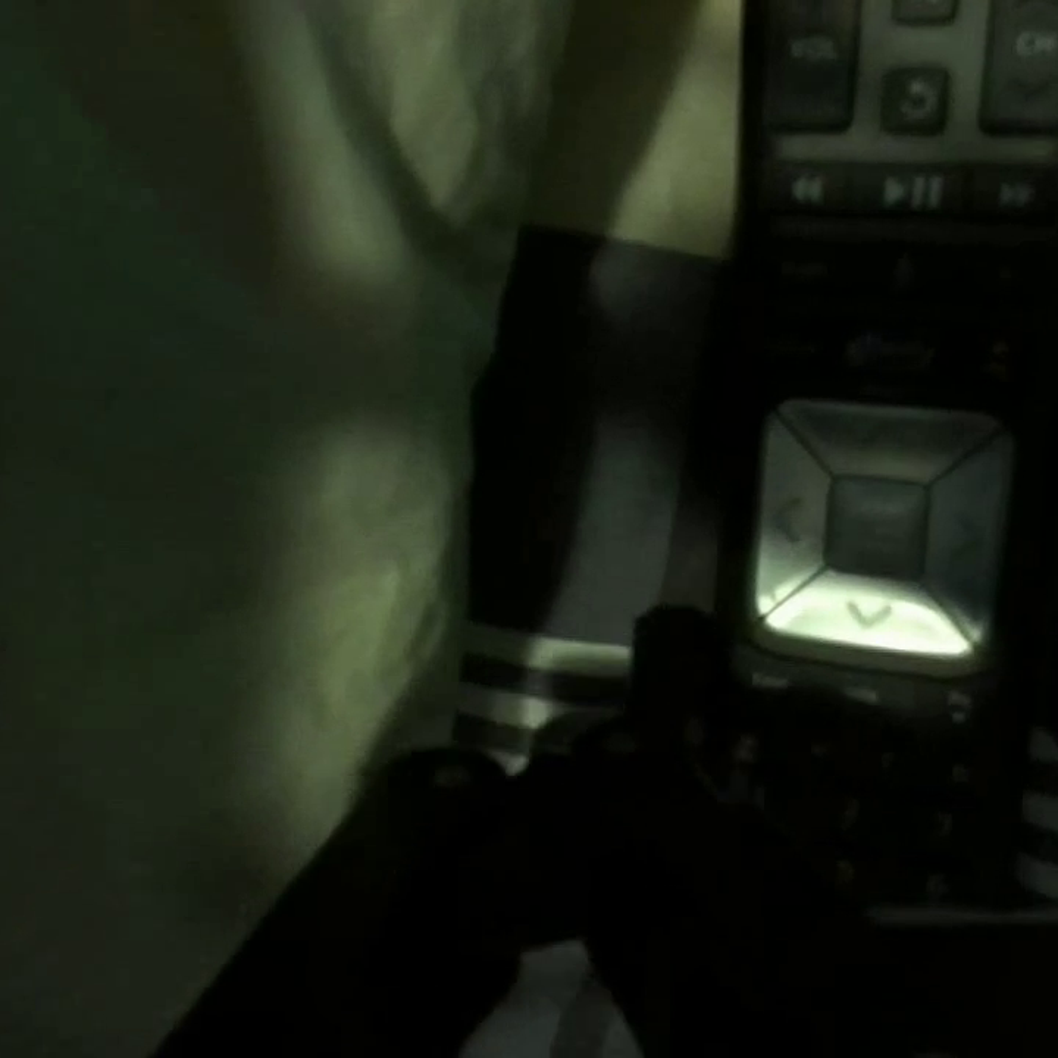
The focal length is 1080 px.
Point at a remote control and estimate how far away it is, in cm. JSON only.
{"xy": [927, 105], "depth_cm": 13.1}
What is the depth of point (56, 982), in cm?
11.3
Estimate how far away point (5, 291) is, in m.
0.096
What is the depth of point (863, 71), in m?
0.131
